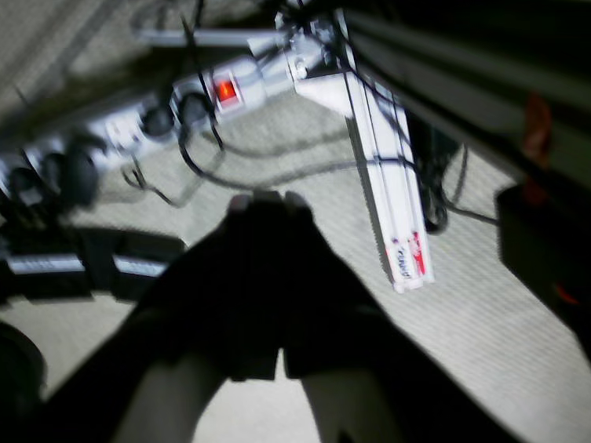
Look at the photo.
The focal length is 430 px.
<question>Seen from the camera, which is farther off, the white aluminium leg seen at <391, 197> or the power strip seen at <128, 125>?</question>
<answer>the white aluminium leg</answer>
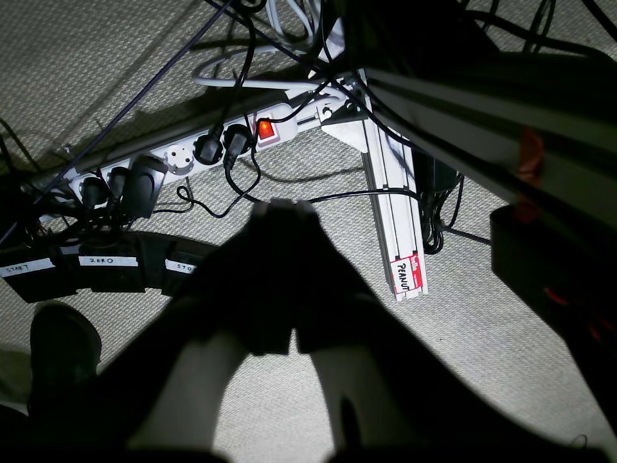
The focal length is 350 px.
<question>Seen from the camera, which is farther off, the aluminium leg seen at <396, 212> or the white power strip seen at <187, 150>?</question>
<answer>the aluminium leg</answer>
